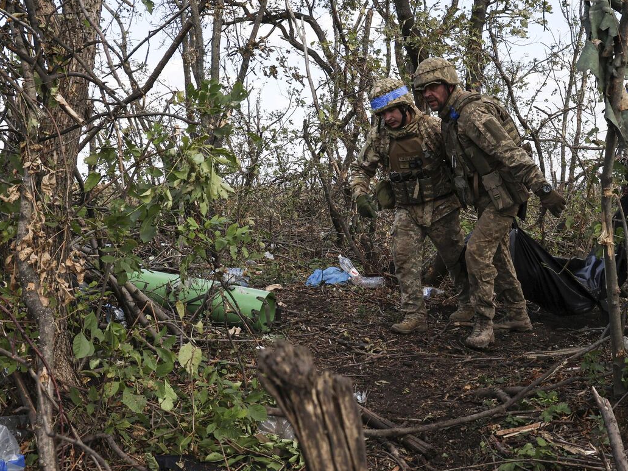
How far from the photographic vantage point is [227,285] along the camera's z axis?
3995 millimetres

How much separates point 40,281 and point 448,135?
3297mm

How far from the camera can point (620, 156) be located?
150 inches

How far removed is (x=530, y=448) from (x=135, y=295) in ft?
6.92

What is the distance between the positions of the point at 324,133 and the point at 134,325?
13.6 feet

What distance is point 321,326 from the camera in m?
5.85

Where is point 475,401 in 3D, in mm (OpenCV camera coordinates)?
(930, 956, 4105)

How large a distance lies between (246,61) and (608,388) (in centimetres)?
516

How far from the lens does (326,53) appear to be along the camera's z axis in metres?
7.27

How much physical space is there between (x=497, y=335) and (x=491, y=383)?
1.10 m

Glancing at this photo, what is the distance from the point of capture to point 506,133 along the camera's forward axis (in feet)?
16.7

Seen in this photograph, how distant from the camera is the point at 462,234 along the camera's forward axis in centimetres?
576

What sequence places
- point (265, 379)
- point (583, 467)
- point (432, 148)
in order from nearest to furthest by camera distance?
point (265, 379)
point (583, 467)
point (432, 148)

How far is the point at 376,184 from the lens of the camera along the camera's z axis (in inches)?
262

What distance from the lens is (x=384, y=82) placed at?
5434 mm

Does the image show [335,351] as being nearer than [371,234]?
Yes

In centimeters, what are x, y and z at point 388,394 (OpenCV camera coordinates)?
(46, 97, 441)

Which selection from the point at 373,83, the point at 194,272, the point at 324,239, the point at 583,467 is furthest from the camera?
the point at 324,239

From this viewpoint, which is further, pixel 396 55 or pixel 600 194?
pixel 396 55

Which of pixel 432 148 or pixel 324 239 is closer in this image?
pixel 432 148

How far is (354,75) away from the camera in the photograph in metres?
7.24

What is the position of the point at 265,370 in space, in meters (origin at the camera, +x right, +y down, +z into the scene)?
(-0.08, 0.23, 1.23)

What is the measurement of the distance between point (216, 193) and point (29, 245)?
29.0 inches
